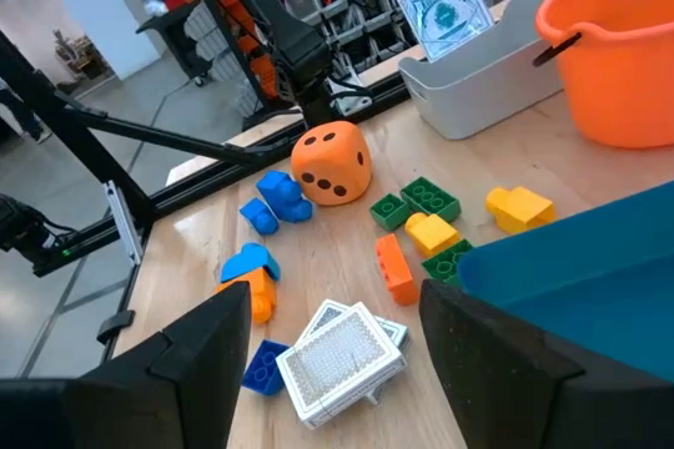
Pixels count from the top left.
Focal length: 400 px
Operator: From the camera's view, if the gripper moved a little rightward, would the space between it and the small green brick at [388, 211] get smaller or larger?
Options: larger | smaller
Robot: smaller
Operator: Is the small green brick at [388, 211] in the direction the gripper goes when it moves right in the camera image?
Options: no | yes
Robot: yes
